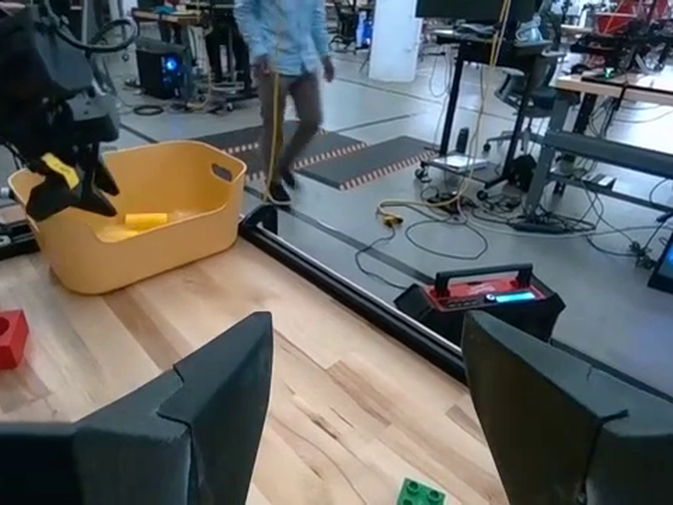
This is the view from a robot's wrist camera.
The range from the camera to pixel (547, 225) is 3.01 m.
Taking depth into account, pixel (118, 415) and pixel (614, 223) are 3.53 m apart.
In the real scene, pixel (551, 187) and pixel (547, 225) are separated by 0.51 m, point to point.
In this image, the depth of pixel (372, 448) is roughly 0.40 m.
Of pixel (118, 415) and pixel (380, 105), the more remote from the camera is pixel (380, 105).
